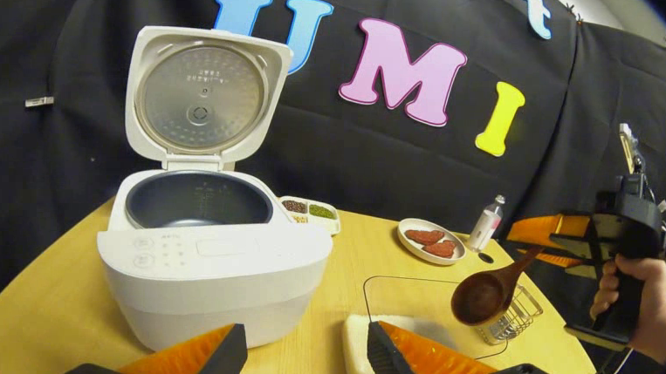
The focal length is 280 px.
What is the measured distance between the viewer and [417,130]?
0.793 meters

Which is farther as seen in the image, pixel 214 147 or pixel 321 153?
pixel 321 153

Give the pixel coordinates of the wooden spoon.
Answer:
(485,292)

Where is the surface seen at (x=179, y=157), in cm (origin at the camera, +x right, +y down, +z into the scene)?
(-24.4, -5.8, 39.8)

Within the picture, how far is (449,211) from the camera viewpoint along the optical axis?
0.913 meters

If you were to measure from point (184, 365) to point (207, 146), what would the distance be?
1.331ft

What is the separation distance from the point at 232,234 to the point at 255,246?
0.076 ft

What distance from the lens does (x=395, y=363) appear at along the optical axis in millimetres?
94

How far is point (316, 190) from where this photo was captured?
0.821 metres

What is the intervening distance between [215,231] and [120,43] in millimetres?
782

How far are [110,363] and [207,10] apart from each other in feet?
2.939

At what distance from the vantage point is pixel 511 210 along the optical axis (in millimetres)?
965

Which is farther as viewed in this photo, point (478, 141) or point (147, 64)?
point (478, 141)

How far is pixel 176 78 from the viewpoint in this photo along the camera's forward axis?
0.329m

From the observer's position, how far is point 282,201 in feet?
2.284

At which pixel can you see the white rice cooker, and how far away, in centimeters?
(215, 266), 19.1 centimeters

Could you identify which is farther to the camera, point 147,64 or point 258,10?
point 258,10

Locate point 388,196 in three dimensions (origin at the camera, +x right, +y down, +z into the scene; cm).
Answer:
(17.5, 3.3, 86.0)

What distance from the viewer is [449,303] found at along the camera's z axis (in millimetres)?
502

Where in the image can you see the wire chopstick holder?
[516, 314]
